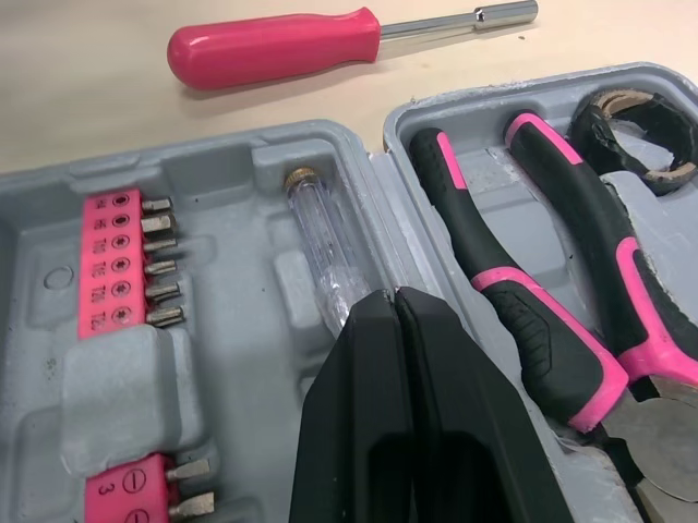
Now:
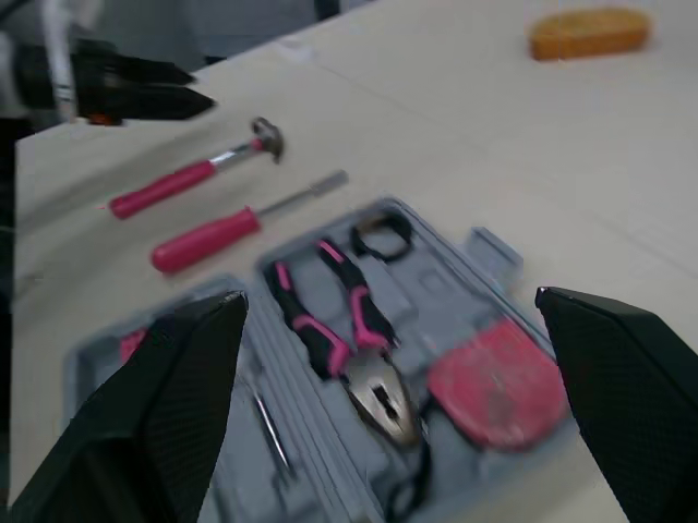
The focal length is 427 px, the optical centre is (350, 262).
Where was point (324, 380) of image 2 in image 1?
[575, 445]
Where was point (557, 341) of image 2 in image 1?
on the gripper
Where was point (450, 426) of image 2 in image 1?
out of view
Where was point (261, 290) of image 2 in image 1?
[403, 184]
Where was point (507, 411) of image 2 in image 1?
out of view
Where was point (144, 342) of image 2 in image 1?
on the gripper
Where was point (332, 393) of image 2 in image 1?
[600, 487]
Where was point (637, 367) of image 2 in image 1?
on the gripper
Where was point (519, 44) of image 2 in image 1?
out of view
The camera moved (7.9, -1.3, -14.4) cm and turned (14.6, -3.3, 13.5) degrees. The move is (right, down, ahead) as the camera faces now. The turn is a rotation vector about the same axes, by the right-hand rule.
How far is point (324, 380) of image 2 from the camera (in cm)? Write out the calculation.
In image 1: (575, 445)
Lens distortion: small
Without the rotation = (575, 445) rotated by (-14.6, 3.3, -13.5) degrees = (702, 526)
Disparity in x = 702 − 324 = 378 px
Pixels from centre = 702 − 350 = 352 px
Depth = (focal length × move right − pixels from centre × move ahead) / disparity = (427 × 7.9 − 352 × (-14.4)) / 378 = (3373.3 − (-5068.8)) / 378 = 8442.1 / 378 = 22.3 cm
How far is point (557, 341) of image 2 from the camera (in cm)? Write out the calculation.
In image 1: it moves with the camera, so can't triangulate
Depth ≈ 9.4 cm
